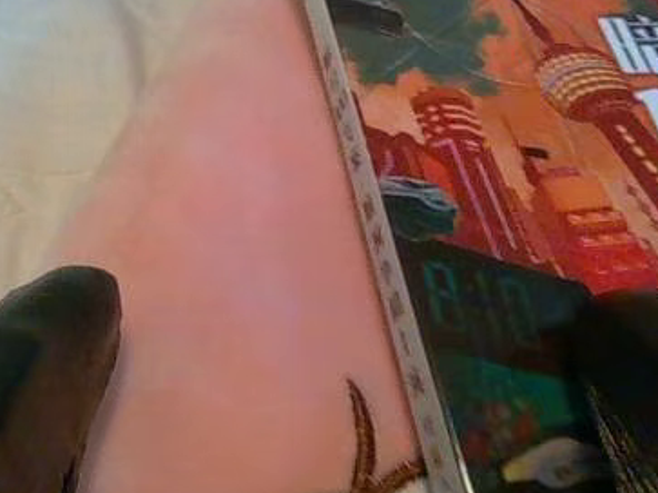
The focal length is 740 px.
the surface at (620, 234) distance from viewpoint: 122 mm
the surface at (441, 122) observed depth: 128 mm
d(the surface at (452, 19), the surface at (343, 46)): 24 mm
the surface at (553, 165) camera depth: 126 mm
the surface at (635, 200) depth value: 126 mm
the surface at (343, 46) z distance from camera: 136 mm
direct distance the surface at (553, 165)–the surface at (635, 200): 14 mm
